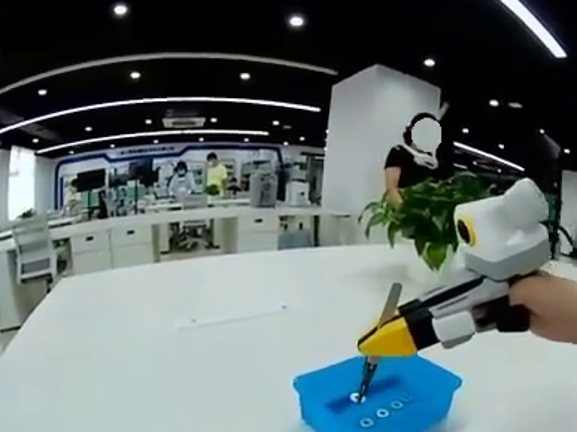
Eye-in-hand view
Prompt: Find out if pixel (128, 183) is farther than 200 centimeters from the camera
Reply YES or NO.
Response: YES

